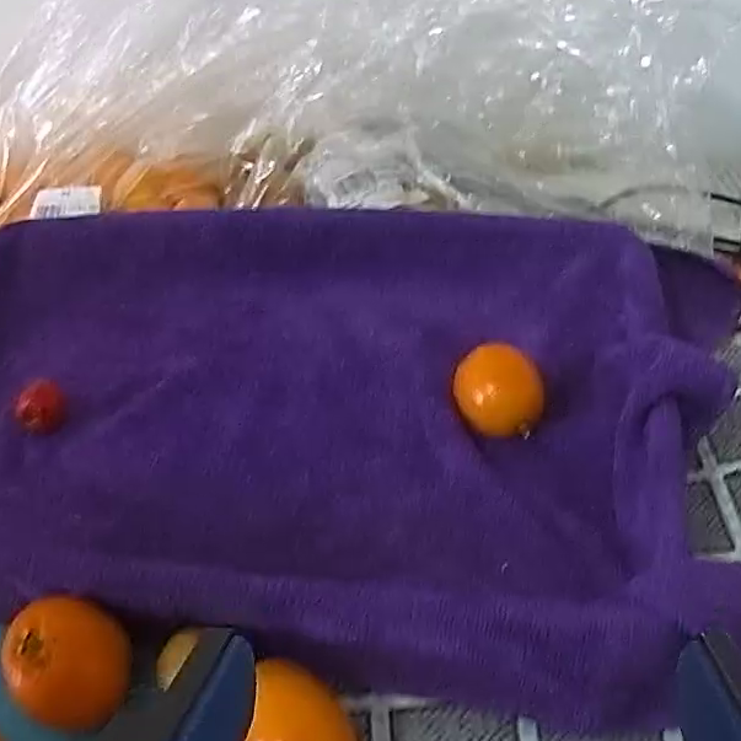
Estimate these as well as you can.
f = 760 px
(1) Not the length, the width: how wide is the small orange near (501, 395), in inches? Reply in plain English.
Solution: From the image, the width of the small orange near (501, 395) is estimated at 1.3 in.
(2) At what distance from the camera does the small orange near (501, 395) appear, in inches? Reply in plain English.
Solution: The small orange near (501, 395) lies at roughly 10.5 in from the camera.
(3) So how far away from us is the orange fruit near (65, 655) in this picture, in inches? Reply in plain English.
Solution: The orange fruit near (65, 655) lies at roughly 7.4 in from the camera.
